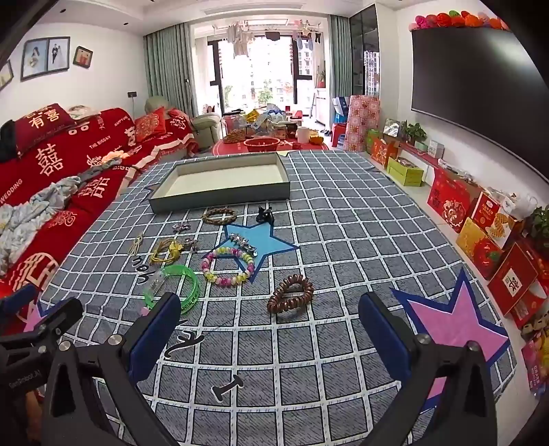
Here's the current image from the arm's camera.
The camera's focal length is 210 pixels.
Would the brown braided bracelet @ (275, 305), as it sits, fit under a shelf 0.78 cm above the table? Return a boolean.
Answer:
false
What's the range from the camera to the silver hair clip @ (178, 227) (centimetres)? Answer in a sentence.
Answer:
From the look of it, the silver hair clip @ (178, 227) is 34.3 cm from the camera.
